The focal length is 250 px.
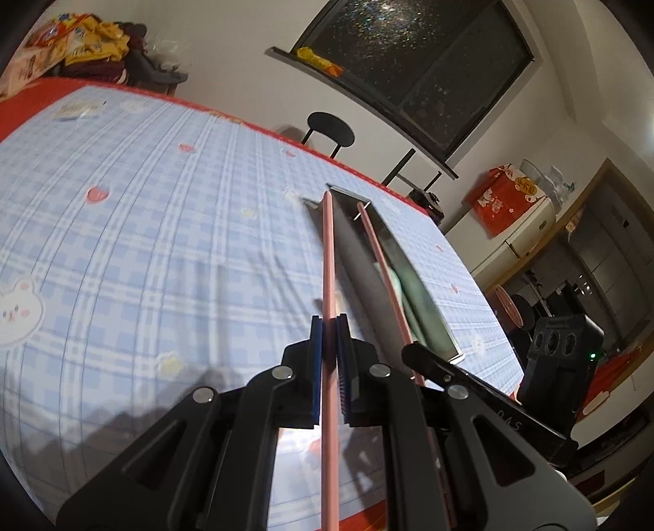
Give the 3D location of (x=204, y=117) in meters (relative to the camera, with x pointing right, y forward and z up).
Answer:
(-0.232, 0.381, 0.275)

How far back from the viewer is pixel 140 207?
0.606 feet

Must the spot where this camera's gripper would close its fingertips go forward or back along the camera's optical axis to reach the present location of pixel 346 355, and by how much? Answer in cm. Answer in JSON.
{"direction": "back", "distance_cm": 4.1}

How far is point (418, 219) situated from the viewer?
696 millimetres

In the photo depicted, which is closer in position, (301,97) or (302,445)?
(302,445)

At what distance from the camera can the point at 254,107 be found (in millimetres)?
1032

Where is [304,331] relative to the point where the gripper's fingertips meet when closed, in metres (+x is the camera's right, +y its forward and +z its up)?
(-0.019, 0.080, -0.025)

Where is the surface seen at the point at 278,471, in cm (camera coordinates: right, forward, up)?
(-3.1, 11.7, -13.3)

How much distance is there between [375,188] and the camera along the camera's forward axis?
646 millimetres

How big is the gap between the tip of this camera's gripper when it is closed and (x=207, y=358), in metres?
0.09

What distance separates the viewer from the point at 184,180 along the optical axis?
244 mm

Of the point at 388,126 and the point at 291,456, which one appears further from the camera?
the point at 388,126

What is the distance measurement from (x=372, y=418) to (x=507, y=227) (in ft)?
6.53

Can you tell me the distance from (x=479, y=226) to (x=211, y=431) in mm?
2106

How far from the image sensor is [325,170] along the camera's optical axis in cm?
51.7

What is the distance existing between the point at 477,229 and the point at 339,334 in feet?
6.69

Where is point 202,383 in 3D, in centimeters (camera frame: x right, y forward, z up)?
(-7.9, 13.2, -7.7)

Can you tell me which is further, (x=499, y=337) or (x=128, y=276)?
(x=499, y=337)

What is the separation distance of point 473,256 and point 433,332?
176.5 centimetres

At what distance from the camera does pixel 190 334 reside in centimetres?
14.9

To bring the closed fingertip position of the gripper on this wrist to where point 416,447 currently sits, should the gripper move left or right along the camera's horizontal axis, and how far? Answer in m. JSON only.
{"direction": "right", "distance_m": 0.022}

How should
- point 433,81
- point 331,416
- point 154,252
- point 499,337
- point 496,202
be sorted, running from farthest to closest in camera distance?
point 496,202 > point 433,81 > point 499,337 > point 154,252 > point 331,416

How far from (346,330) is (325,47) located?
1.41 m

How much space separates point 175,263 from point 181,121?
1.016ft

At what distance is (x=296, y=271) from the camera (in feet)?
0.84

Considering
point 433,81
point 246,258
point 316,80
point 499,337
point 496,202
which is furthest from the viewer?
point 496,202

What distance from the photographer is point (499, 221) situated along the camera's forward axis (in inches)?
62.33
